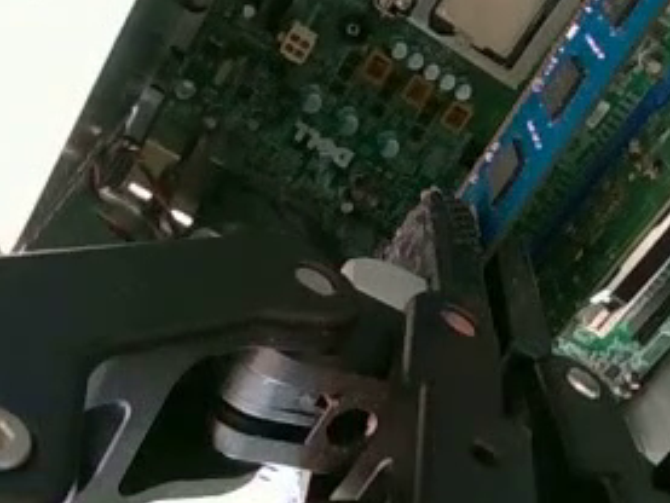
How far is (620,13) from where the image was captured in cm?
16.1

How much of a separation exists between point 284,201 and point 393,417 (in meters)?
0.30

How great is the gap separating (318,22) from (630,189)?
0.13 metres

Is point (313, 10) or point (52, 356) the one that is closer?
point (52, 356)

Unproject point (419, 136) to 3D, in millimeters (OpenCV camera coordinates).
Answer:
(34, -45, 386)

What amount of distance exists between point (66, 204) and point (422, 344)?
231mm

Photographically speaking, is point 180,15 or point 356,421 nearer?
point 356,421

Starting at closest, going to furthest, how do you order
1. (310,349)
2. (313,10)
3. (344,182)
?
(310,349), (313,10), (344,182)

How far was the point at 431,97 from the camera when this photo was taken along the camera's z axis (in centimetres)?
37.9

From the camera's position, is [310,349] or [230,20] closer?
[310,349]

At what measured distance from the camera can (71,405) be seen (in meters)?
0.08

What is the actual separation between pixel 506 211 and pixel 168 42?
249mm

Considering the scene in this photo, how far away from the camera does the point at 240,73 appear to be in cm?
38.2

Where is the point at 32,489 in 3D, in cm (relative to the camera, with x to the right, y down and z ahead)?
(-2.3, 1.8, 7.4)

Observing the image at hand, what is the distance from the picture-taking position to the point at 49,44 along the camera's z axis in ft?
0.78

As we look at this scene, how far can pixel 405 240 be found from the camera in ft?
0.53

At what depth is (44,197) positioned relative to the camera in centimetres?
26.2

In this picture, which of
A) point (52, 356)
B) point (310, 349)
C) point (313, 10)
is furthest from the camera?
point (313, 10)

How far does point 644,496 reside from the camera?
10.0 cm

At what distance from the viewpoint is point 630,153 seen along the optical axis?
36.0 centimetres

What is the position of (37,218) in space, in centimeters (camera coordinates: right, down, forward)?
(-8.1, -0.8, 26.7)

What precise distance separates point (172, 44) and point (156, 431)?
292 mm
